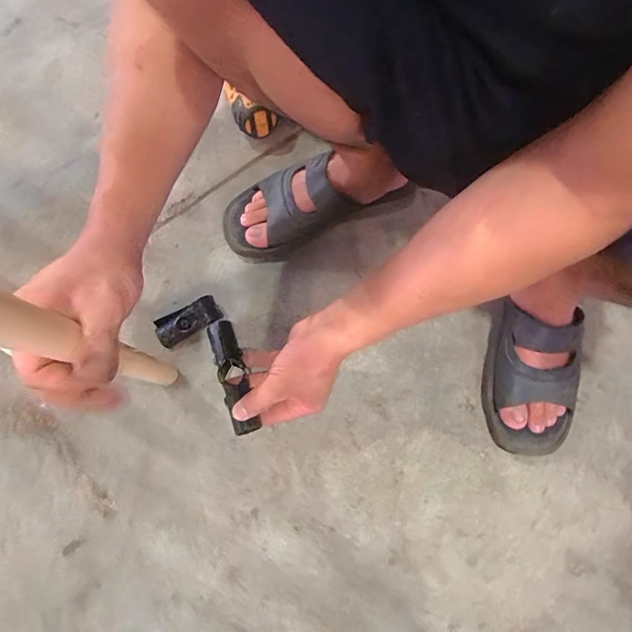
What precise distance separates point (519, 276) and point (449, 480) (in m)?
0.299

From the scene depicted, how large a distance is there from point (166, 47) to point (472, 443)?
52.3 cm

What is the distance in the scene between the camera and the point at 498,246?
0.299 m

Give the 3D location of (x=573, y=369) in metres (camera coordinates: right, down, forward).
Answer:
(0.322, 0.066, 0.503)

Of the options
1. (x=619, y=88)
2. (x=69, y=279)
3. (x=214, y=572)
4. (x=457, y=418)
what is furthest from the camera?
(x=457, y=418)

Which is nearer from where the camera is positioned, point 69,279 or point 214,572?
point 69,279

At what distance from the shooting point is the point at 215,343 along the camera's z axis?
0.479 metres

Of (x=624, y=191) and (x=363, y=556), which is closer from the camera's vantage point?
(x=624, y=191)

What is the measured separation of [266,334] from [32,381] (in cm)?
29.7

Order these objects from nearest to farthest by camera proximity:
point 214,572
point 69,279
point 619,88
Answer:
1. point 619,88
2. point 69,279
3. point 214,572

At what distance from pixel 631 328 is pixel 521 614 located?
0.405 meters

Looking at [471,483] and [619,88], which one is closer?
[619,88]

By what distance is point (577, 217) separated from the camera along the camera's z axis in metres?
0.264

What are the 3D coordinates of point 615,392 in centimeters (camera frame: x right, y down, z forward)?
(40.6, 10.4, 54.7)

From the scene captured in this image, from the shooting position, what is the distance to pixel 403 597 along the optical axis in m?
0.452

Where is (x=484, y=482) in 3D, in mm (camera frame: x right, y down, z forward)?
(208, 205, 496)

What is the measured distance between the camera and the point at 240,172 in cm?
61.1

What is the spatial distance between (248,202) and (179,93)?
238mm

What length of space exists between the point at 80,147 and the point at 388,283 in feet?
1.795

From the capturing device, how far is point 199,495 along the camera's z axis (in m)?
0.472

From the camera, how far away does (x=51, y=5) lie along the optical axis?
718 mm

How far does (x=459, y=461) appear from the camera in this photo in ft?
1.632

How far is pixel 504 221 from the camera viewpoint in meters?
0.295
